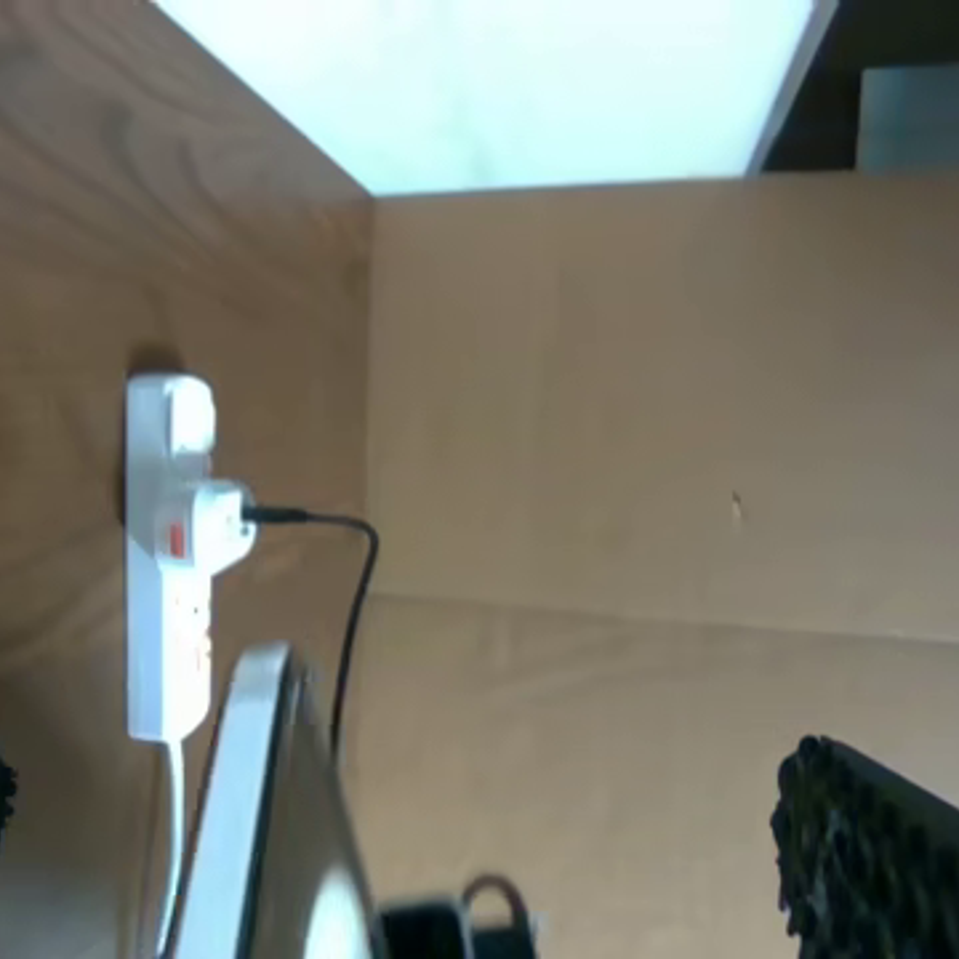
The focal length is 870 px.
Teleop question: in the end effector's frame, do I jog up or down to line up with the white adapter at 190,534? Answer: down
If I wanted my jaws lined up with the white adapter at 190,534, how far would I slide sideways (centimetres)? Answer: left 10.7
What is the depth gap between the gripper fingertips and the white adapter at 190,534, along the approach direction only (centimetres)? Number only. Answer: 32.4
